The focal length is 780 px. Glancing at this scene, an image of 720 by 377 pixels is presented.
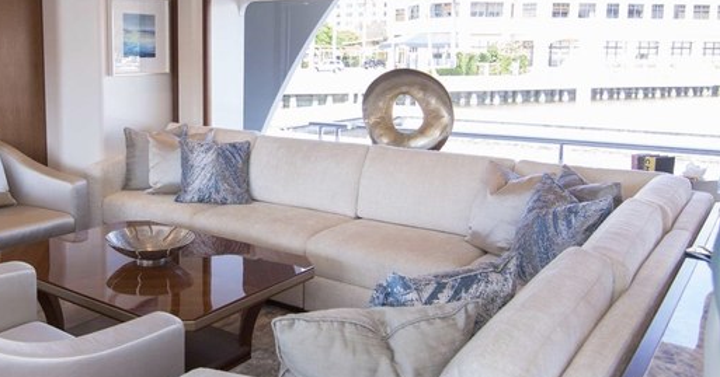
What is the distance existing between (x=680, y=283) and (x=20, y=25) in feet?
15.3

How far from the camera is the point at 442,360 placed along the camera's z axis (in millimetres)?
1685

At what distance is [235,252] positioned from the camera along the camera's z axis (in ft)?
12.3

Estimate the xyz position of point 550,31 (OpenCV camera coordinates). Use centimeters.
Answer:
(156, -131, 712)

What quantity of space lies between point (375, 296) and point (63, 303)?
110 inches

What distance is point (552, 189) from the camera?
3705mm

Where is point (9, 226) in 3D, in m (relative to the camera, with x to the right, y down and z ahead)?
(-2.03, 0.21, 4.28)

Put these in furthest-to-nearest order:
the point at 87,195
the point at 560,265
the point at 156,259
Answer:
the point at 87,195 → the point at 156,259 → the point at 560,265

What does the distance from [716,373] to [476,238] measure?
2787mm

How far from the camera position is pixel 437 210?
4.34 m

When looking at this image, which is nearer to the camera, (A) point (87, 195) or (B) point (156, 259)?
(B) point (156, 259)

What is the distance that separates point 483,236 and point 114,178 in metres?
2.52

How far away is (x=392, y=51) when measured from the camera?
741 centimetres

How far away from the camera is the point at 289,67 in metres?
7.82

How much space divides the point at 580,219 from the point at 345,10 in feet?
17.7

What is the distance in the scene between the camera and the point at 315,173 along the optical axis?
475 cm

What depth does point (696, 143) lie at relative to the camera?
21.3 feet

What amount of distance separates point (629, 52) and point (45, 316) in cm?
527

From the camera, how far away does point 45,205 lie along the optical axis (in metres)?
4.79

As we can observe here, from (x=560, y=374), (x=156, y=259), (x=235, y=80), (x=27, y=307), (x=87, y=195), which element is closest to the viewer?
(x=560, y=374)

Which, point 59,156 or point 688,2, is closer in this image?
point 59,156

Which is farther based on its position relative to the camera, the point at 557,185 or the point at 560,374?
the point at 557,185

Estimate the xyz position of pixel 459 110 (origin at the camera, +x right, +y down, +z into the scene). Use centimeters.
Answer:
(88, -72, 762)
